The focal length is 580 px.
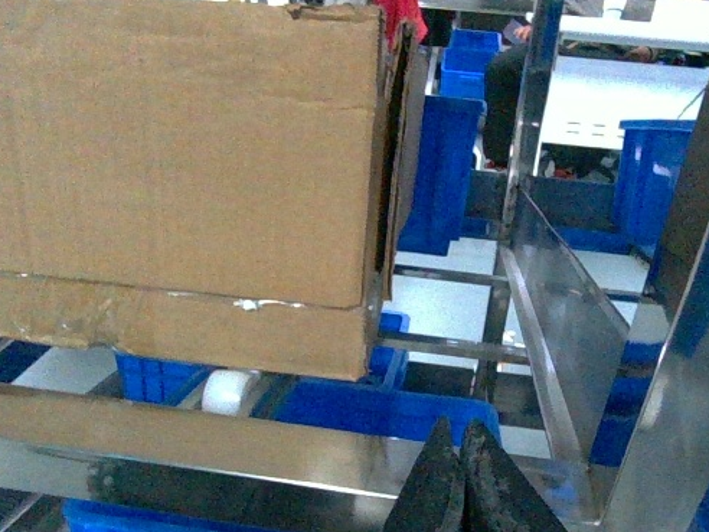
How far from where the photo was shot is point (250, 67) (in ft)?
0.931

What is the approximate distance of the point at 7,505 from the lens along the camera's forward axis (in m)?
0.793

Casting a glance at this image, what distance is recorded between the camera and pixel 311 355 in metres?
0.324

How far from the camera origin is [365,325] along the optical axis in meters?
0.317

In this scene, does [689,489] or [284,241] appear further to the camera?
[284,241]

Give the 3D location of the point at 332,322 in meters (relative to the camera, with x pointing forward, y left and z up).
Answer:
(0.315, 0.012, -0.031)

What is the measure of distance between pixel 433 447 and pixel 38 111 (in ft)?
0.973

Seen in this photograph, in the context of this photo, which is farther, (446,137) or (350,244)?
(446,137)

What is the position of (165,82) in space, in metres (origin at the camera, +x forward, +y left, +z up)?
(0.292, 0.090, 0.088)

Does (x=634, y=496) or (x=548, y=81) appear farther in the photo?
(x=548, y=81)

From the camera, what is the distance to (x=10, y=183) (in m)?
0.321

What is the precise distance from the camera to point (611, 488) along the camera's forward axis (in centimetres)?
24.6

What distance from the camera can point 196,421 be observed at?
0.303 m

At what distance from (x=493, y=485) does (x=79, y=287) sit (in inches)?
12.15

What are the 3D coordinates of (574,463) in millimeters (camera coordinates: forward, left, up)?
(287, -114, -103)

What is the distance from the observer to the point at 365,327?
0.318 meters

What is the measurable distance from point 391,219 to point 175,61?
133 mm

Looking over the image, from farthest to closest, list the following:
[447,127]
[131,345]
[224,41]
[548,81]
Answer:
[548,81] > [447,127] > [131,345] > [224,41]

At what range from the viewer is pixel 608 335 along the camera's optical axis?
344 mm

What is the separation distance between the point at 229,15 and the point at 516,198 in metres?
0.694

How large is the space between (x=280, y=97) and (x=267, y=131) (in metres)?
0.018

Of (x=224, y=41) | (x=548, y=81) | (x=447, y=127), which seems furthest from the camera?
(x=548, y=81)

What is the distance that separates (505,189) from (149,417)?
2.419 feet
